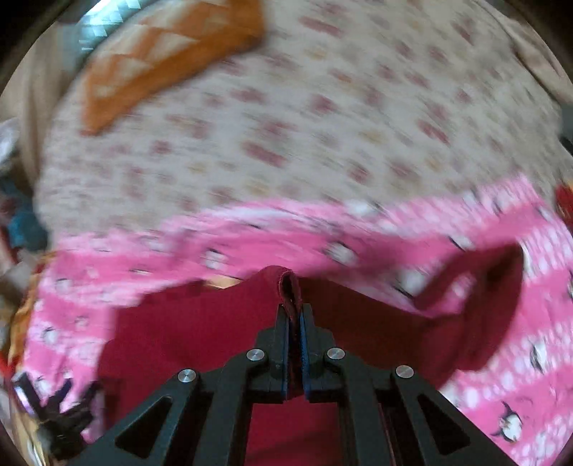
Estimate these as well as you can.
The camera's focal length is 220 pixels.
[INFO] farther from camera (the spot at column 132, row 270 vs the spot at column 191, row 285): the spot at column 132, row 270
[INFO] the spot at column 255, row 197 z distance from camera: 287 mm
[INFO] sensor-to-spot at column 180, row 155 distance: 278 mm
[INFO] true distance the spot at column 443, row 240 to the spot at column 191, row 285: 362 mm
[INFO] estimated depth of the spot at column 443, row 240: 244 mm
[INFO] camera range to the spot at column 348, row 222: 253 mm
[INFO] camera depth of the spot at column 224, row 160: 276 mm
